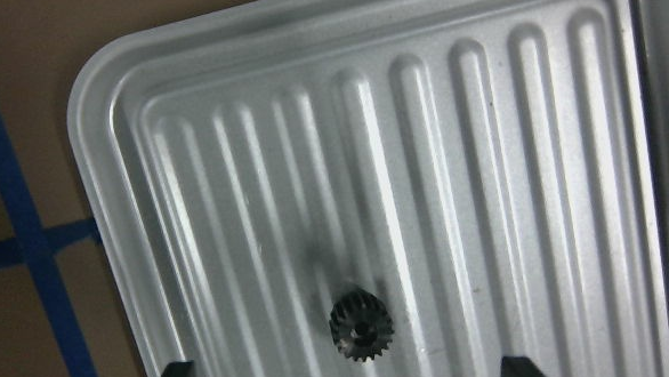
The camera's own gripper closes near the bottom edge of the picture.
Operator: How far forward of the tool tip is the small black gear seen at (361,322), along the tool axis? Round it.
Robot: 1 in
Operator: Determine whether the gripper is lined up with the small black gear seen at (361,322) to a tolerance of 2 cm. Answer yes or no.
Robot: Yes
